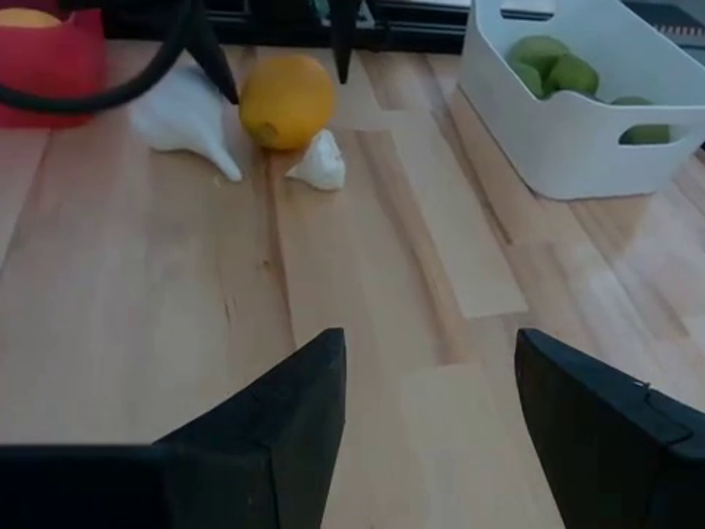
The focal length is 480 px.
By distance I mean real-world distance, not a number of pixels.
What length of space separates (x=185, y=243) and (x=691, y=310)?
0.307 meters

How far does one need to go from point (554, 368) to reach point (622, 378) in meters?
0.011

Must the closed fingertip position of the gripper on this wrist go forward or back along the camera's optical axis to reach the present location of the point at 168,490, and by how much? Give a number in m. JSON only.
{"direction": "back", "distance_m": 0.070}

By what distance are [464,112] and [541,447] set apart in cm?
35.8

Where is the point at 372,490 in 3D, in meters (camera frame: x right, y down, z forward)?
(0.009, 0.094, 0.197)

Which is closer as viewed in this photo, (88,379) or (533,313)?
(88,379)

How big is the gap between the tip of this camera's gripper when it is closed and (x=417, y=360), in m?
0.136

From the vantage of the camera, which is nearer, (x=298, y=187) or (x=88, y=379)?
(x=88, y=379)

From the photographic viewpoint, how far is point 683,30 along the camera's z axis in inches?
113.68

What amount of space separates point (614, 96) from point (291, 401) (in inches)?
16.85

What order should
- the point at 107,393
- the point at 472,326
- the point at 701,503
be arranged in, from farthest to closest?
1. the point at 472,326
2. the point at 107,393
3. the point at 701,503

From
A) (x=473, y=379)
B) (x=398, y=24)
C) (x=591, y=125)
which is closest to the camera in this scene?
(x=473, y=379)

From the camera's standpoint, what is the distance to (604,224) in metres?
0.325

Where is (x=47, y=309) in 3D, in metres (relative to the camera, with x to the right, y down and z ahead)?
(-0.145, 0.022, 0.239)

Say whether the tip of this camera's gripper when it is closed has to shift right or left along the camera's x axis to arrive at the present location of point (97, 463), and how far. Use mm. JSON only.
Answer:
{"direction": "left", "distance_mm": 38}

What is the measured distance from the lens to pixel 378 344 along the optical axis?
244 mm

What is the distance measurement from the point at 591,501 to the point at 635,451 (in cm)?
1.7

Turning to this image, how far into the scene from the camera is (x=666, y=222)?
33.5cm

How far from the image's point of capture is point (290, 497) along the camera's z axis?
2.63 inches

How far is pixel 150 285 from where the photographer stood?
0.254 m

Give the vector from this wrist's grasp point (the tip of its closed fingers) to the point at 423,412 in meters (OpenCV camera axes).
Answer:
(0.014, 0.050, 0.114)

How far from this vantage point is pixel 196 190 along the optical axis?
0.996ft

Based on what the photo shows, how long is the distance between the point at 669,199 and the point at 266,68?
1.036 ft

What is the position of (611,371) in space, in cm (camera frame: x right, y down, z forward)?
(4.5, 1.9, 7.9)

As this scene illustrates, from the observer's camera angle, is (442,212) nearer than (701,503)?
No

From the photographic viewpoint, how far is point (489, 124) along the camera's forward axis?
380mm

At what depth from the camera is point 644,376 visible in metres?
0.245
